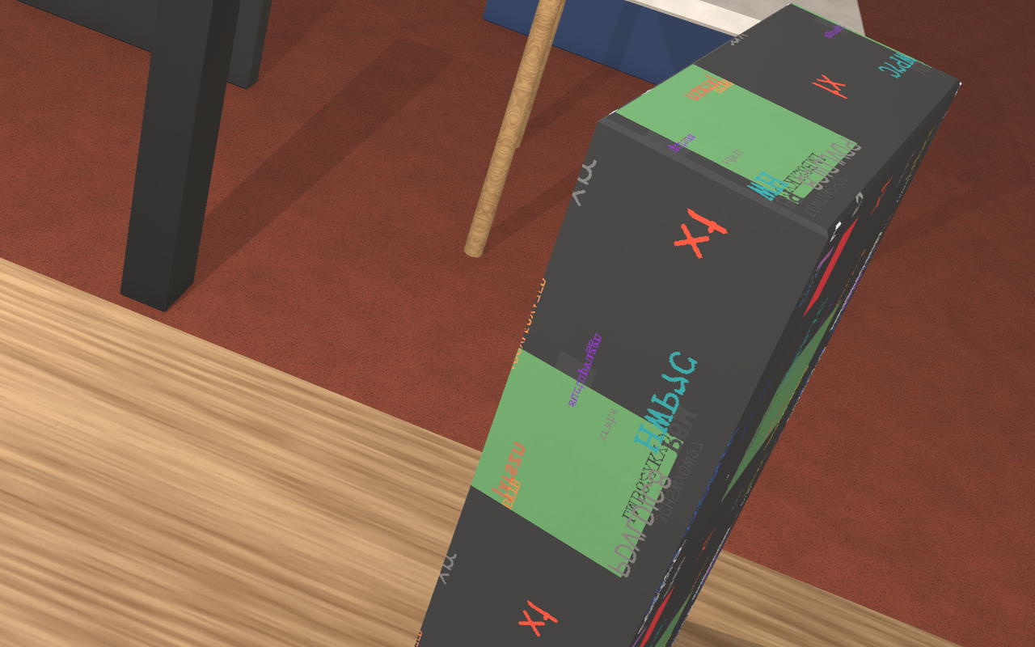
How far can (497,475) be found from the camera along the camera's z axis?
0.234m

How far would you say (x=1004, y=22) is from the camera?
3.691 m

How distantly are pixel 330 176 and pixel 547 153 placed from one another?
431 mm

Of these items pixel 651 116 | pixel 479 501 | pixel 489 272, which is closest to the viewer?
pixel 651 116

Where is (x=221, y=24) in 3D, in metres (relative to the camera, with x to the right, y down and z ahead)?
(-0.318, -0.321, 1.396)

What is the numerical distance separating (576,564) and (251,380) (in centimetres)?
18.9

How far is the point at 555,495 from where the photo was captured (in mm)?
229

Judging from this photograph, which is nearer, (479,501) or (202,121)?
(479,501)

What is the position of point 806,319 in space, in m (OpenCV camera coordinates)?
(0.049, -0.001, 0.219)

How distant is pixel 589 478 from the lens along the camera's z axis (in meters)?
0.224

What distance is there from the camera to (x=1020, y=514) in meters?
1.736

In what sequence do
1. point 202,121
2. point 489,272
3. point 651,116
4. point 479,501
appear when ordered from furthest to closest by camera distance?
point 489,272 → point 202,121 → point 479,501 → point 651,116

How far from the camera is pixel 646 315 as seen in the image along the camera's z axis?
20.5cm

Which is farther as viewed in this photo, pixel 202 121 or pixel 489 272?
pixel 489 272

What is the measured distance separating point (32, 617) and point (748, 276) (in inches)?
7.89

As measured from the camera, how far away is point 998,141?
2.884 meters

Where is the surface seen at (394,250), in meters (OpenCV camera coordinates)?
(-0.174, -0.103, 1.834)

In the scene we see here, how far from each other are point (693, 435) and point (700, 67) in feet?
0.209

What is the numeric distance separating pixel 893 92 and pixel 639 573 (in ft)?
0.329

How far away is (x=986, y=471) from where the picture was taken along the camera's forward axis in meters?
1.797

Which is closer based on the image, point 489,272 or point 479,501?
point 479,501

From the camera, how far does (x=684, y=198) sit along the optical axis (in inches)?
7.64

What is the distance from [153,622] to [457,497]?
9.9cm
